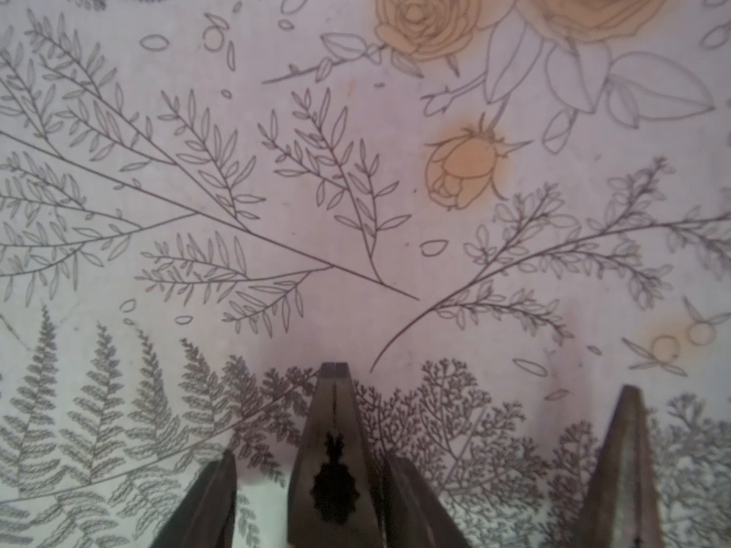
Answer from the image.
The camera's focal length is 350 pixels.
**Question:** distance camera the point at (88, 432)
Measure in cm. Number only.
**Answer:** 9.2

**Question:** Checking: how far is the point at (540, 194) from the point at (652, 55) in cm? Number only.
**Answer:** 4.0

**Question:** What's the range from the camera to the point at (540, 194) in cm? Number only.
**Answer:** 10.1

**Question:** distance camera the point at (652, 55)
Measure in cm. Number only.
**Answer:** 10.2

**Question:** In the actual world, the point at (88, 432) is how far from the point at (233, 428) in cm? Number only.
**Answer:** 4.5

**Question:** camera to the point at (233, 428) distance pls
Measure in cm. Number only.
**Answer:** 9.6

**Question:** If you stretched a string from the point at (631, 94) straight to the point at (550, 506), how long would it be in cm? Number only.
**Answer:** 10.2

